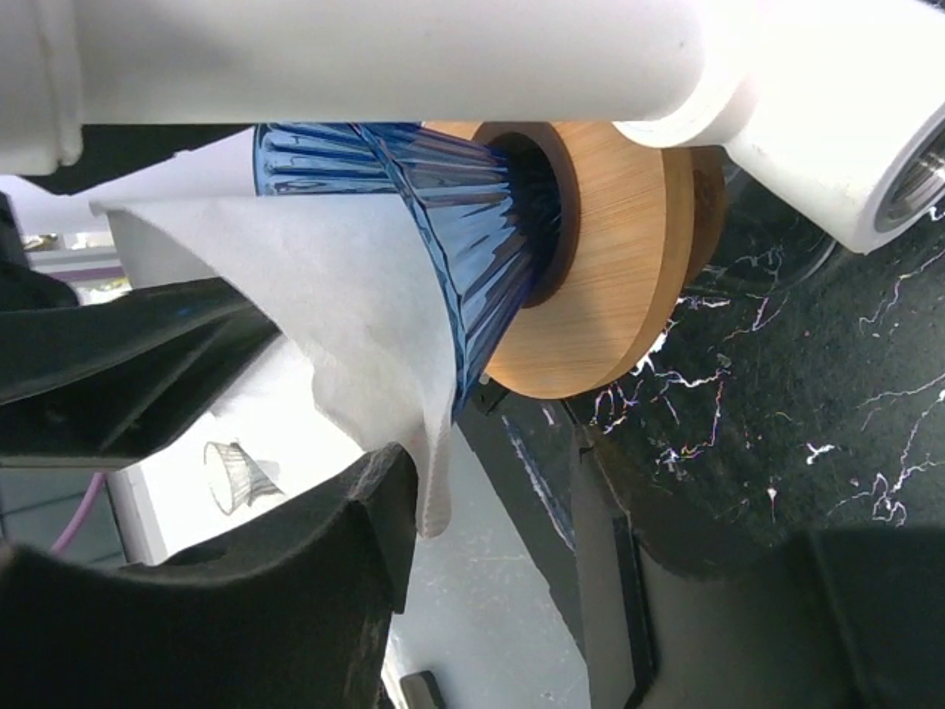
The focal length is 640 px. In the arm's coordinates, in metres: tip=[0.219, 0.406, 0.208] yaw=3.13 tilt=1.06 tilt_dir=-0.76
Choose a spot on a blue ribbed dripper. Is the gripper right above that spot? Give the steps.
Blue ribbed dripper: pixel (480, 195)
Spot straight below the gripper: (869, 336)
Error right in the picture ≈ -0.023 m
Error up in the picture ≈ 0.055 m
Picture right, in the arm's axes = (cos(yaw), sin(yaw)) = (cos(3.13), sin(3.13)) = (-1.000, 0.012)
Picture up, in the arm's axes = (-sin(yaw), cos(yaw)) = (-0.012, -1.000)
Move = error right × picture right + error up × picture up = -0.023 × (-1.000, 0.012) + 0.055 × (-0.012, -1.000) = (0.022, -0.055) m
Target = tip + move = (0.219, 0.406) + (0.022, -0.055) = (0.241, 0.351) m
Length of the move = √(0.022² + (-0.055)²) = 0.059 m
Lined up (within 0.02 m)? 0.059 ≥ 0.02, so no
